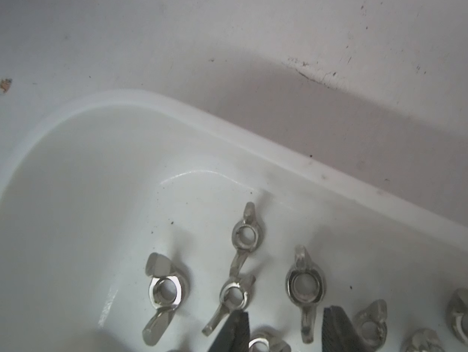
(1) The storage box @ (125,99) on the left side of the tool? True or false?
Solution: true
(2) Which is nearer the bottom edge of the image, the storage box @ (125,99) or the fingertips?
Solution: the fingertips
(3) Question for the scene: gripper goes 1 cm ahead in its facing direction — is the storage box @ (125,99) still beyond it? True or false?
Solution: true
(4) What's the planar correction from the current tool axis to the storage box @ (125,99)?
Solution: left by 5.1 cm and up by 6.9 cm
